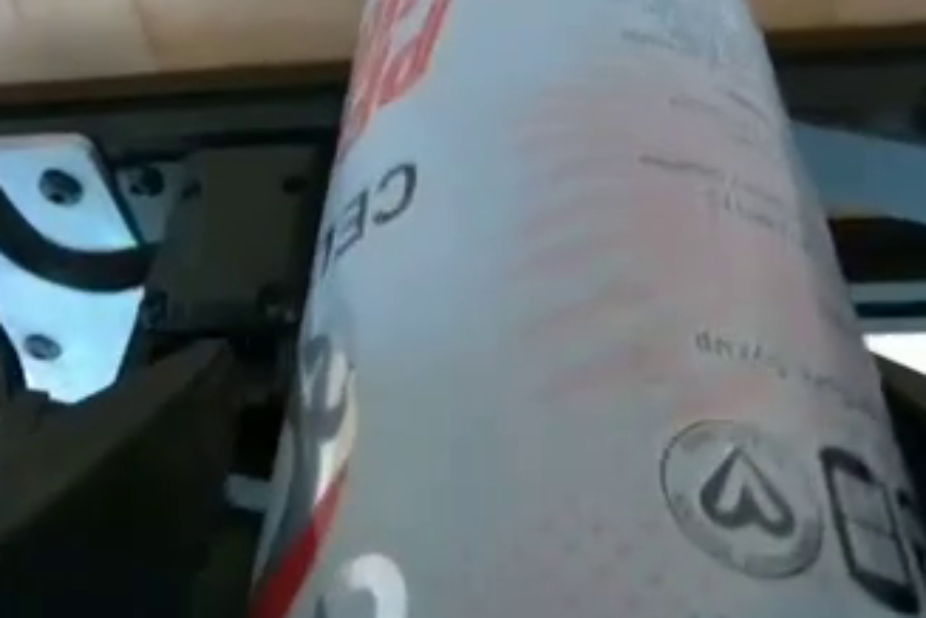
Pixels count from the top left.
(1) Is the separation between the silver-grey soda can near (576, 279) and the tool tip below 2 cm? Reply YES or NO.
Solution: NO
